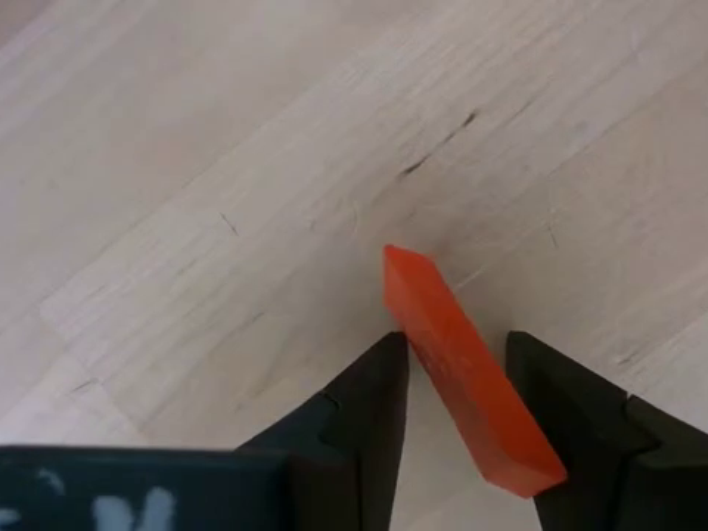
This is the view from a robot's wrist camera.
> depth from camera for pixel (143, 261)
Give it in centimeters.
10.9 cm.
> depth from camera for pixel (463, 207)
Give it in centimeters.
10.2 cm.
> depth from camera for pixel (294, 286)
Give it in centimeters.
10.6 cm.
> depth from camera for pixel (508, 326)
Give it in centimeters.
10.3 cm.
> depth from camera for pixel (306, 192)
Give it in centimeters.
10.4 cm.
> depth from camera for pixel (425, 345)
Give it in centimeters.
9.1 cm.
